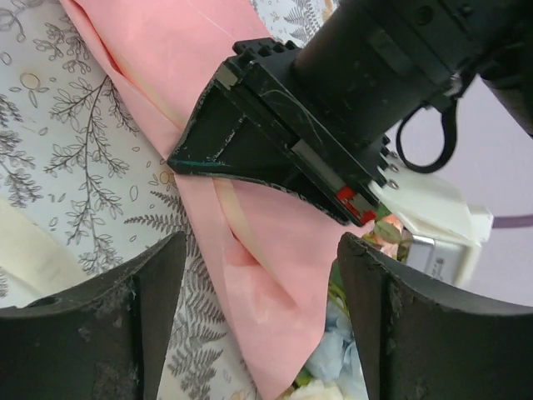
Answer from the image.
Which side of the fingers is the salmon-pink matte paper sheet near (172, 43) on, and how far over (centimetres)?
6 cm left
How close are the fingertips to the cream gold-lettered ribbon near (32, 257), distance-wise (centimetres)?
12 cm
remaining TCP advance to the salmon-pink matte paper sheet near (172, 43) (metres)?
0.16 m
